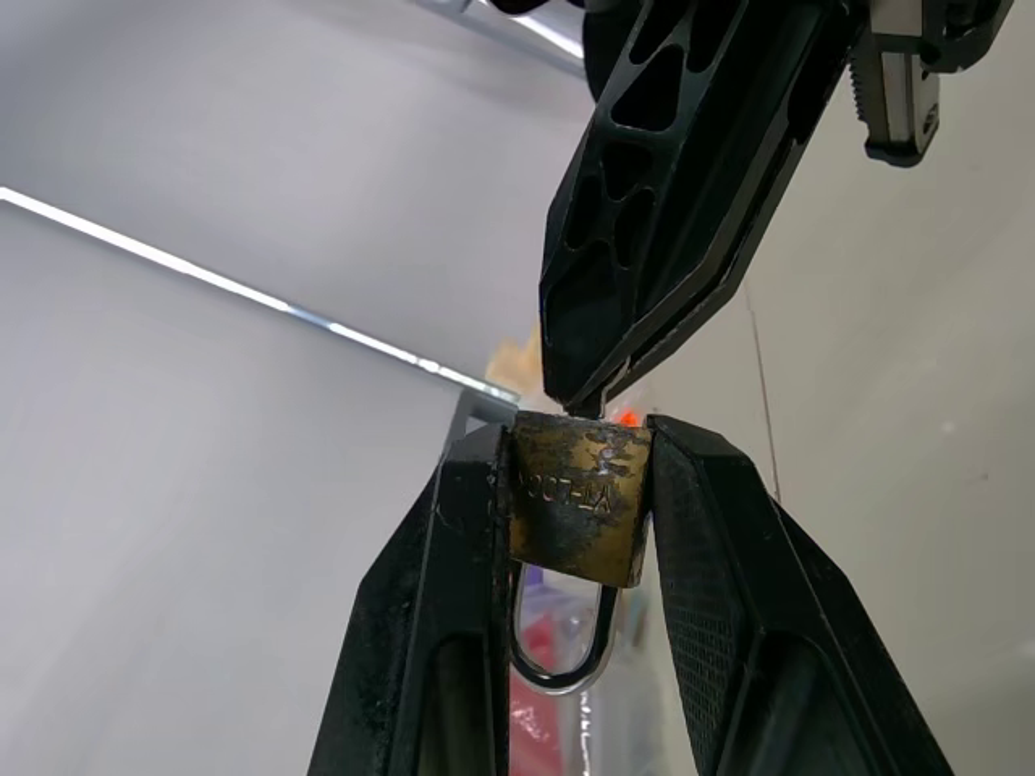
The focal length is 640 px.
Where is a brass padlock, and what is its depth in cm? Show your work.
Position in the image: (581, 519)
Edges: (572, 577), (582, 418)
Span in pixels = sqrt((582 - 572)^2 + (577 - 418)^2) = 159 px
Physical span ≈ 2.6 cm
Depth = focal length * physical span / span in pixels = 640 * 2.6 / 159 = 10.5 cm
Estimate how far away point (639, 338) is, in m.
0.101
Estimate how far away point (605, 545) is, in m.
0.100
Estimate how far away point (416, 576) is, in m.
0.066
